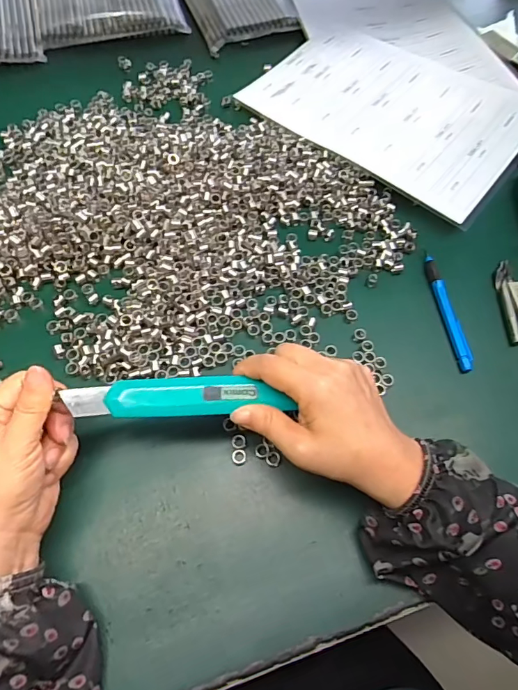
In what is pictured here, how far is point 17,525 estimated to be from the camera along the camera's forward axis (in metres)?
0.278

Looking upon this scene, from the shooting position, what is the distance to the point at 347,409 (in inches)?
10.95

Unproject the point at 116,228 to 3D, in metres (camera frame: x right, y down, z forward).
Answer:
(-0.131, -0.109, 0.423)

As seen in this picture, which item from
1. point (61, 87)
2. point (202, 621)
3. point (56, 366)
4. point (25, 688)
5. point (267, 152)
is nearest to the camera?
point (25, 688)

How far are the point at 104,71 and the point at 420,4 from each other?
45.5cm

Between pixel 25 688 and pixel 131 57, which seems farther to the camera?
pixel 131 57

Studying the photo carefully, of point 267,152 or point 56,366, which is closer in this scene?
point 56,366

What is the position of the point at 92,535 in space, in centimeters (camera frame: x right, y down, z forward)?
(-11.6, 13.3, 33.1)

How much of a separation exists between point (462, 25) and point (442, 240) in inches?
15.02

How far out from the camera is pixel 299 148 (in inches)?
18.76

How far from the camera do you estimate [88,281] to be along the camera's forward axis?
0.418 meters

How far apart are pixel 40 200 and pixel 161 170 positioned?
0.391 ft

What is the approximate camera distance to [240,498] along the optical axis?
345 mm

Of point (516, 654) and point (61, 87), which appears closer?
point (516, 654)

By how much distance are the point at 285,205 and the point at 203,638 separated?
0.371 m

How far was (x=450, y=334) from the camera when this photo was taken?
1.315ft

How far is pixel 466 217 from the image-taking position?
431 mm

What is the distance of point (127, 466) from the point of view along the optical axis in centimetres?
35.6

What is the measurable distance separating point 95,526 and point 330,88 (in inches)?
20.37

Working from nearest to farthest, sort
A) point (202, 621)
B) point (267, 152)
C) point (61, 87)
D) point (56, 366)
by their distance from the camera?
point (202, 621) → point (56, 366) → point (267, 152) → point (61, 87)

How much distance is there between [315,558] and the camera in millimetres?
328

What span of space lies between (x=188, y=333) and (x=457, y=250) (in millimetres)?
274

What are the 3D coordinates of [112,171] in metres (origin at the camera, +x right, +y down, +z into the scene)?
(-0.145, -0.173, 0.451)
